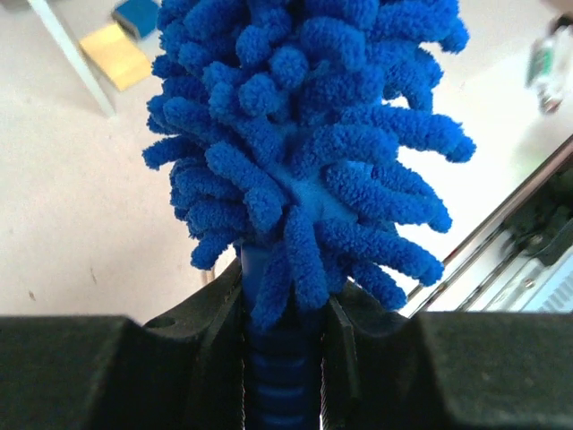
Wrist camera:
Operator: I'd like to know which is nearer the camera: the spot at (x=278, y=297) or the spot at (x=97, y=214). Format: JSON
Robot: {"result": "spot at (x=278, y=297)"}
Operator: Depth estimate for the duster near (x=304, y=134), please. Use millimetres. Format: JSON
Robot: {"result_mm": 86}
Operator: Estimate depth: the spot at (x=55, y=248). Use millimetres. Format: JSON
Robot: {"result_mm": 346}
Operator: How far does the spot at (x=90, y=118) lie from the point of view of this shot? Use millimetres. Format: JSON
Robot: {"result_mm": 389}
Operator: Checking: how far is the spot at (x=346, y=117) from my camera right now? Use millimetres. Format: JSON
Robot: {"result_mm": 81}
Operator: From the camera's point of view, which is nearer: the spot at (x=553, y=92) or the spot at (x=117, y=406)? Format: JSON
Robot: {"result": "spot at (x=117, y=406)"}
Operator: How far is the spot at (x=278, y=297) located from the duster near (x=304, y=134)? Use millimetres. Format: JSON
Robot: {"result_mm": 42}
